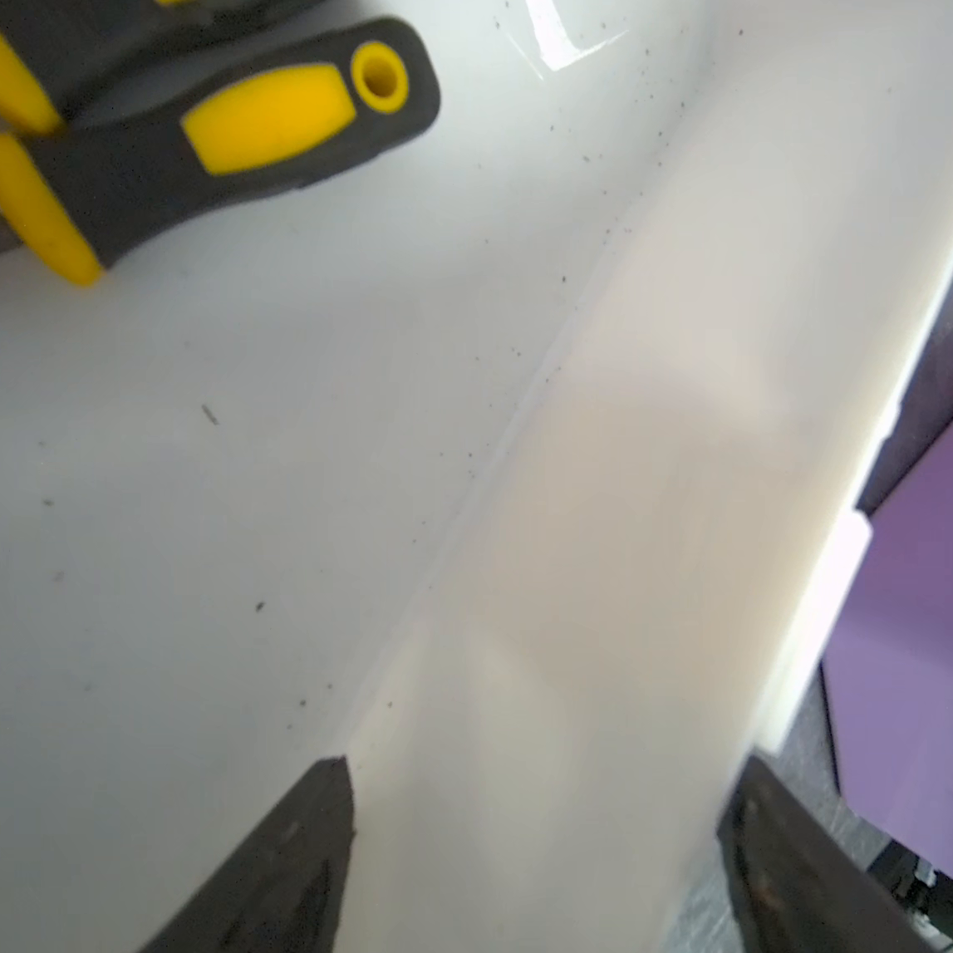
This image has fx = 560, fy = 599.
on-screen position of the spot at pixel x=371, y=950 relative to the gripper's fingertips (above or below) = below
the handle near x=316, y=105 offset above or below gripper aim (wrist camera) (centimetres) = 9.7 up
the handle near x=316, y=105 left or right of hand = left
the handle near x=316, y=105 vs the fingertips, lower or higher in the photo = higher
